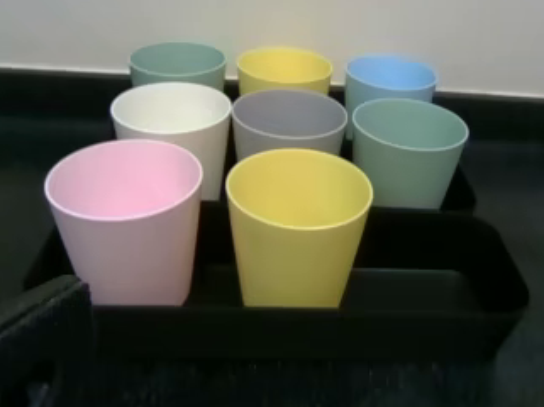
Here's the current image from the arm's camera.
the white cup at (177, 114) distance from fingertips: 30.0 centimetres.
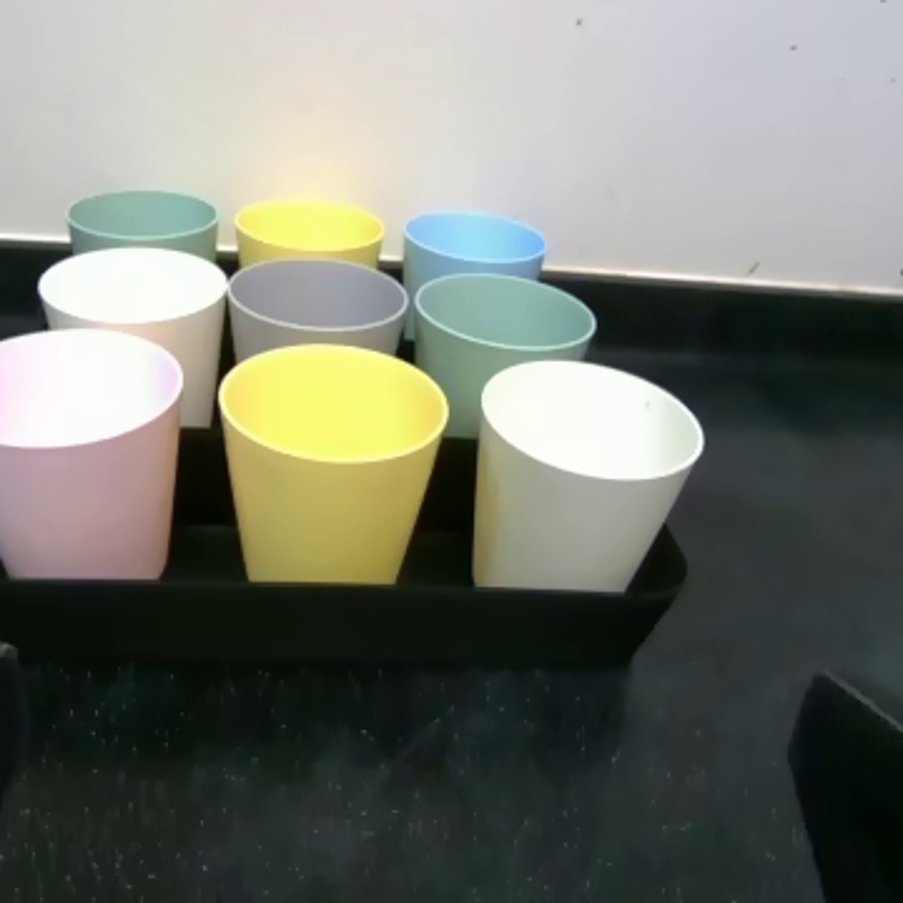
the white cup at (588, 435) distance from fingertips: 23.0 centimetres.
